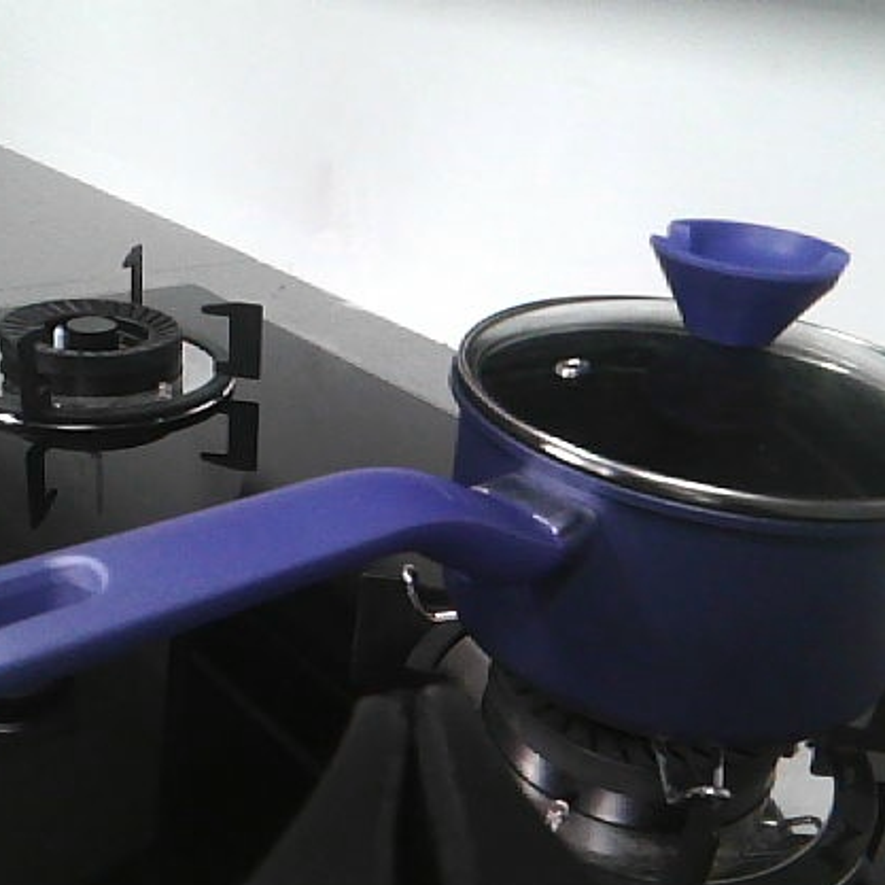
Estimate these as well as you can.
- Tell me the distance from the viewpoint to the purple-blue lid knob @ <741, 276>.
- 11.6in.
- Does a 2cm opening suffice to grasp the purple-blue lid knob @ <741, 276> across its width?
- No.
